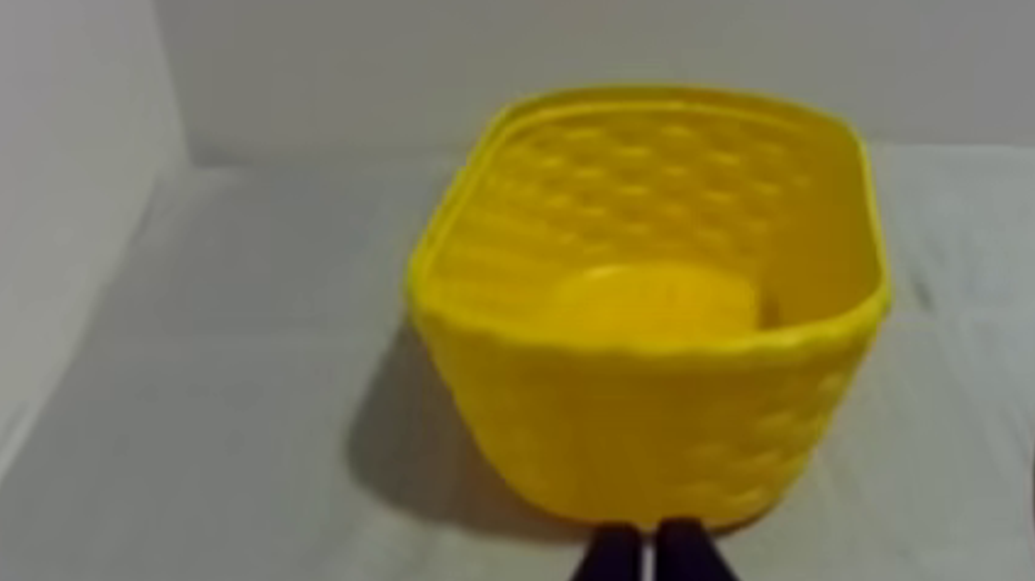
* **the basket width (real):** 17.8 centimeters.
